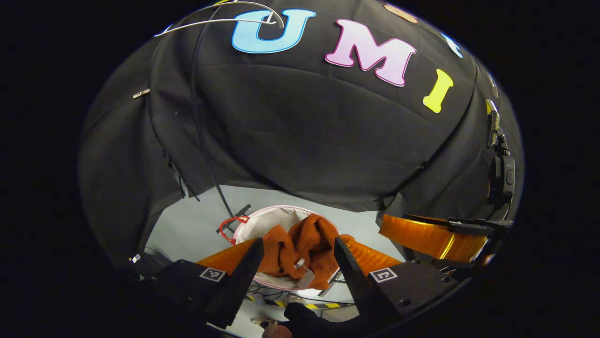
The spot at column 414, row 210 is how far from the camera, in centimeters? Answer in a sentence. I'd say 60.6cm.
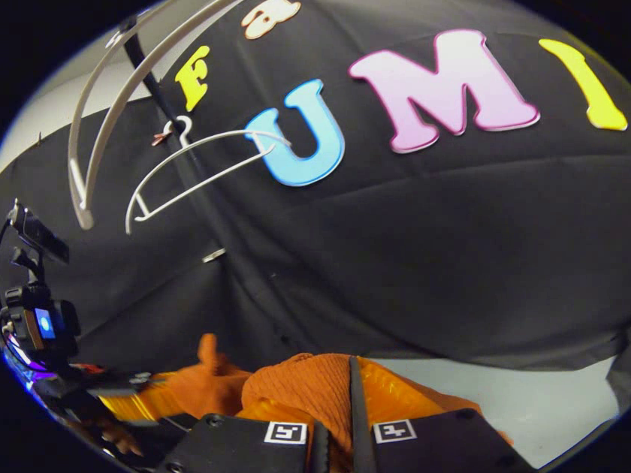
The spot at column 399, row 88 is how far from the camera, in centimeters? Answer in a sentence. I'd say 40.5cm.
